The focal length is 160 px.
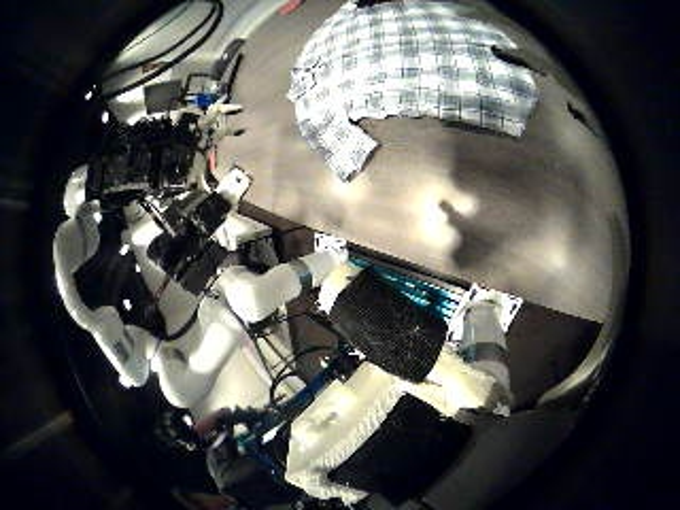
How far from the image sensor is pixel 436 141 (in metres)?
0.188

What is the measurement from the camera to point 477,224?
187 mm

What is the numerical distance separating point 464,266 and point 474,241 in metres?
0.045

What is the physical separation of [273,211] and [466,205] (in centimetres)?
54.3

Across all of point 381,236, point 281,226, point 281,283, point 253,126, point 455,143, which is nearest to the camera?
point 455,143

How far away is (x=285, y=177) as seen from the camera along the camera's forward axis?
1.441 ft

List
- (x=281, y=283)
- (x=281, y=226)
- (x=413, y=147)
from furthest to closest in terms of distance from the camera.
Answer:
(x=281, y=226) > (x=281, y=283) > (x=413, y=147)

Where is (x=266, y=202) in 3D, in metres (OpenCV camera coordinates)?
(-0.247, -0.175, 0.549)

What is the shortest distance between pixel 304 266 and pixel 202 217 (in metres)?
0.311

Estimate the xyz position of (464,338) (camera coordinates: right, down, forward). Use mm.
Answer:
(254, 172, 231)

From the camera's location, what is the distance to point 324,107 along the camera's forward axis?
27.1cm

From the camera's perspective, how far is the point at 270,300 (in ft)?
1.072

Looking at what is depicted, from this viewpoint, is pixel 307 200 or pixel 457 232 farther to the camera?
pixel 307 200

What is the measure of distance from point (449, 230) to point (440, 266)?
0.064 meters

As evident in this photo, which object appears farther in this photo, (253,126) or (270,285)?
(253,126)

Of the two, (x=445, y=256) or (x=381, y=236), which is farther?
(x=381, y=236)

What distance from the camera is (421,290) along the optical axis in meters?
0.364

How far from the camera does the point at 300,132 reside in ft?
1.161

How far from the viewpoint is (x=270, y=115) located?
1.345 ft

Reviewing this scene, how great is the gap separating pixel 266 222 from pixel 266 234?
0.372 metres

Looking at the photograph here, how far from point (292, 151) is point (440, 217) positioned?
40.0 centimetres

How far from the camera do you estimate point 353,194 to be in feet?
1.036

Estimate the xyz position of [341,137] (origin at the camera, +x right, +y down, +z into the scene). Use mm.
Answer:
(14, -227, 278)
